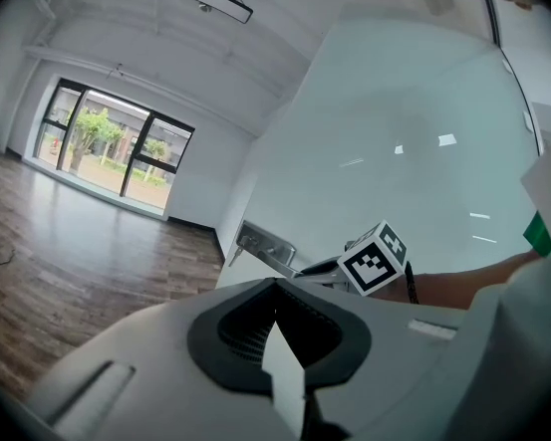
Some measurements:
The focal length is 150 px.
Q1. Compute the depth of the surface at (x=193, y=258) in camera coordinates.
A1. Looks like 68.4 inches.

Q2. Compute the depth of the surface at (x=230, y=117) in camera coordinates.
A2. Looks like 80.7 inches.

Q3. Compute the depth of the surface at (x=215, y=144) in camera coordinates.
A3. Looks like 88.6 inches.

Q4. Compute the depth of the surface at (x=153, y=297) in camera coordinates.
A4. Looks like 38.5 inches.

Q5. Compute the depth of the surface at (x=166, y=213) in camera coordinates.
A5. Looks like 86.8 inches.

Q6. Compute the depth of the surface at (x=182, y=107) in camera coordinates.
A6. Looks like 71.9 inches.

